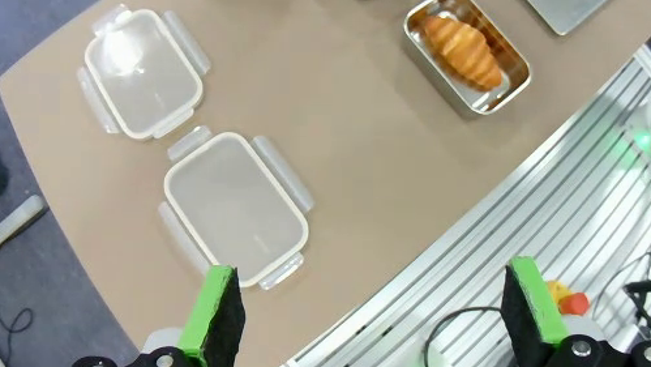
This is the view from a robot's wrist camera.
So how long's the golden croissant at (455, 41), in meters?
approx. 0.142 m
